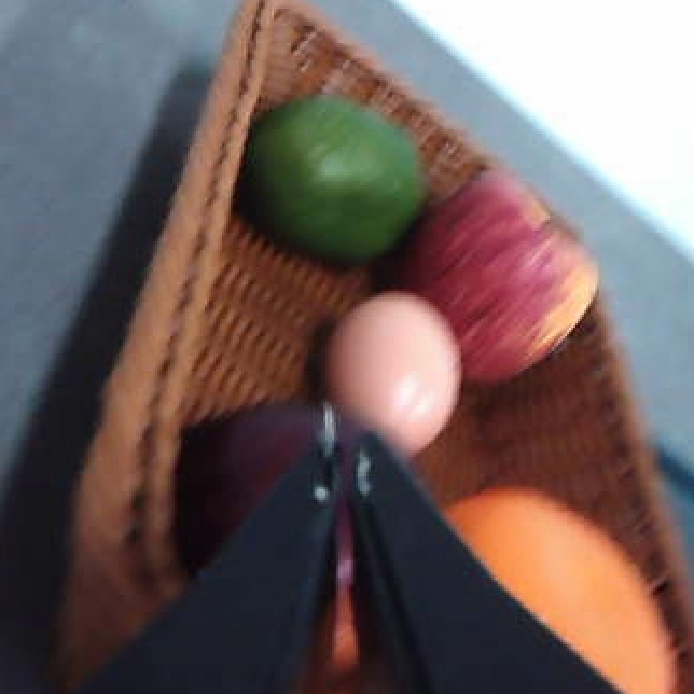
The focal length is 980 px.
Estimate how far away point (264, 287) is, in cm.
33.6
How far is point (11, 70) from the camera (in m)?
0.33
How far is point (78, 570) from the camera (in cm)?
17.6
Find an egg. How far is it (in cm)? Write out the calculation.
Position in the image: (391, 369)
Edges: (339, 323), (454, 406)
Size in the image = sqrt((454 - 339)^2 + (406 - 323)^2) = 142 px
Physical size ≈ 4.5 cm
Depth = focal length * physical size / size in the image = 980 * 4.5 / 142 = 31.1 cm
